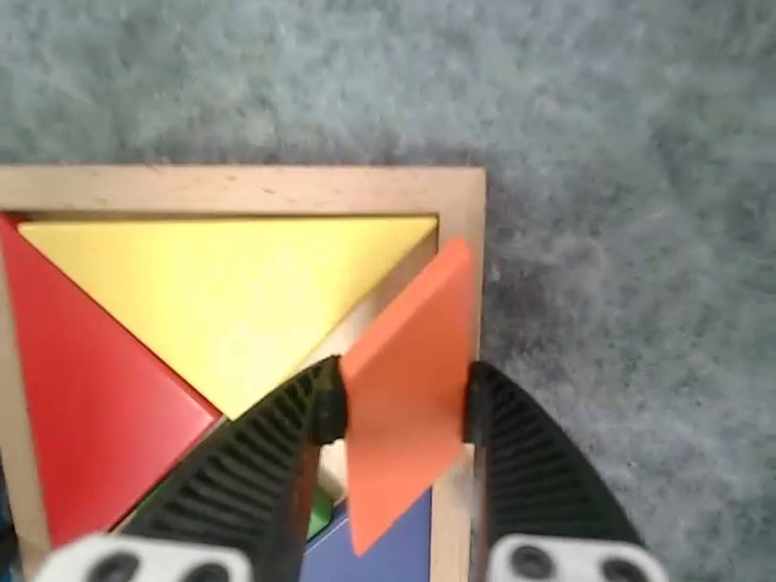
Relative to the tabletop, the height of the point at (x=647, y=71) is zero centimetres.
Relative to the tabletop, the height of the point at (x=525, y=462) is four centimetres.
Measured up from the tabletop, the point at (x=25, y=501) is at two centimetres.
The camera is thirteen centimetres above the tabletop.
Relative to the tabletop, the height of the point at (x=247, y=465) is five centimetres.
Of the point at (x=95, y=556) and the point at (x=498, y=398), the point at (x=498, y=398) is lower.
